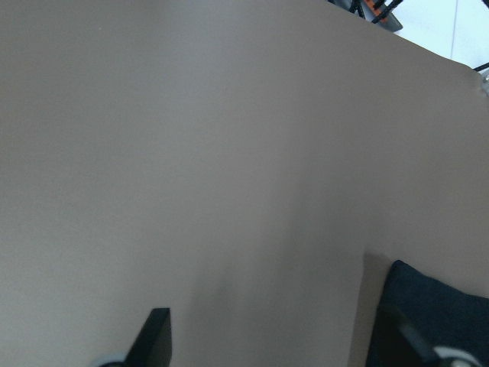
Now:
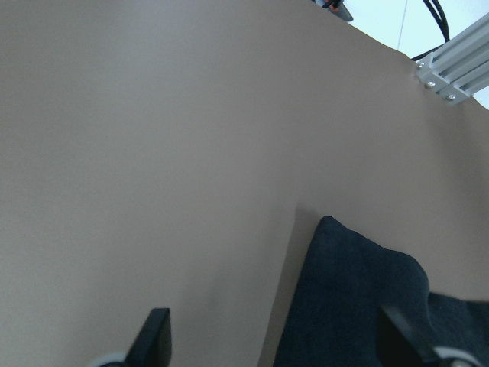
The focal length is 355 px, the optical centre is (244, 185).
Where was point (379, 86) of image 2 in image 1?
[442, 105]
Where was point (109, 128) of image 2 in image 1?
[161, 183]
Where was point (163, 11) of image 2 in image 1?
[207, 47]
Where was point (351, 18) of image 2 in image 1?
[400, 27]
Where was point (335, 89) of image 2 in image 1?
[394, 112]
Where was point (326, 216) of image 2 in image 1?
[398, 261]
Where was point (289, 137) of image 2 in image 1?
[349, 172]
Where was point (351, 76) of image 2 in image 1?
[411, 97]
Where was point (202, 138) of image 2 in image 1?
[257, 183]
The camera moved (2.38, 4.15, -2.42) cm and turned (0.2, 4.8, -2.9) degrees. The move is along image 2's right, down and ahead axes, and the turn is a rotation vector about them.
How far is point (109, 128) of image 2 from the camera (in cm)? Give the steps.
Same point in image 1: (161, 183)
Lens distortion: small
Without the rotation = (161, 183) rotated by (-0.2, -4.8, 2.9) degrees = (129, 179)
Disparity in y = 179 - 128 = 51 px
Pixels from centre = 179 - 185 = -6 px
Depth = (focal length * move down - pixels from centre * move ahead) / disparity = (355 * 4.15 - (-6) * (-2.42)) / 51 = (1473.25 - 14.52) / 51 = 1458.73 / 51 = 28.6 cm
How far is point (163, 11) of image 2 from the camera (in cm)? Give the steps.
Same point in image 1: (207, 47)
Lens distortion: small
Without the rotation = (207, 47) rotated by (-0.2, -4.8, 2.9) degrees = (184, 44)
Disparity in y = 44 - 11 = 33 px
Pixels from centre = 44 - 185 = -141 px
Depth = (focal length * move down - pixels from centre * move ahead) / disparity = (355 * 4.15 - (-141) * (-2.42)) / 33 = (1473.25 - 341.22) / 33 = 1132.03 / 33 = 34.3 cm
